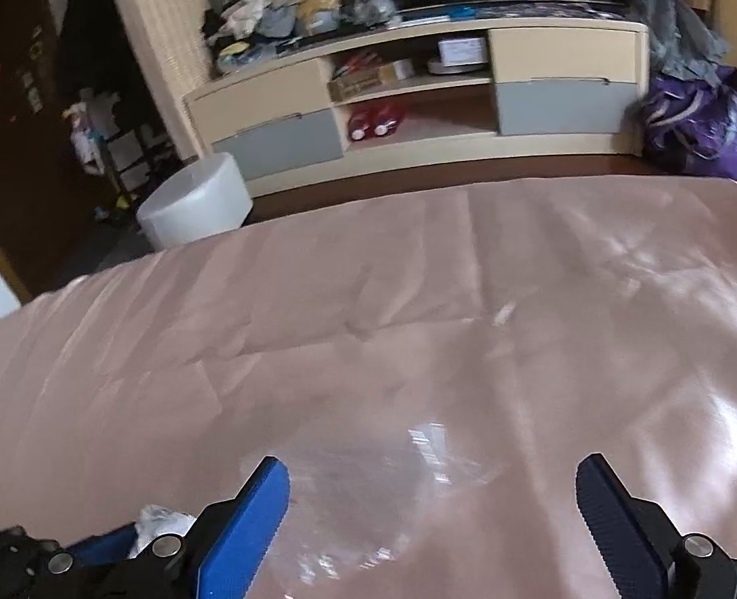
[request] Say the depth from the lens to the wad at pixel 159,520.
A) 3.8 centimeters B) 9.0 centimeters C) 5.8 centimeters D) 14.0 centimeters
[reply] D)
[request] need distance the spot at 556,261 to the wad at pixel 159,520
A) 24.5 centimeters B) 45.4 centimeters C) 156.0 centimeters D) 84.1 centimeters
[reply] A)
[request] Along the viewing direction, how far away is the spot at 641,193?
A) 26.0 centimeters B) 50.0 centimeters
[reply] A)
